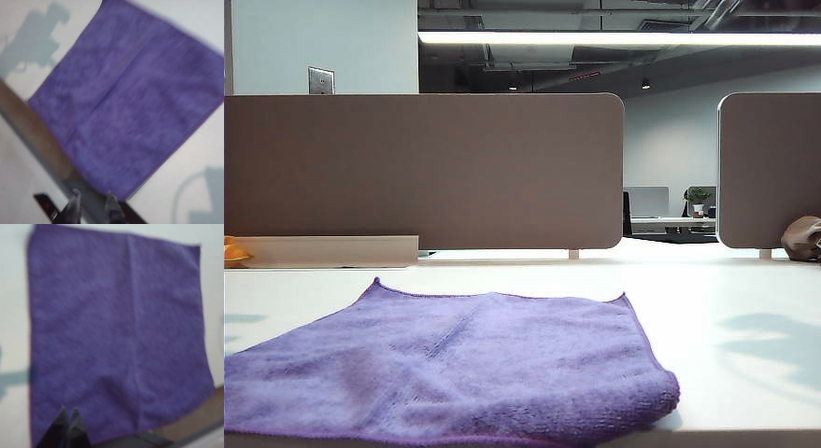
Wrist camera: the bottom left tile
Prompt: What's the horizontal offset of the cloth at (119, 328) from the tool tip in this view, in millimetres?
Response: Right: 46 mm

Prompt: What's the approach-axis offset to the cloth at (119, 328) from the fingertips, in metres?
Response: 0.231 m

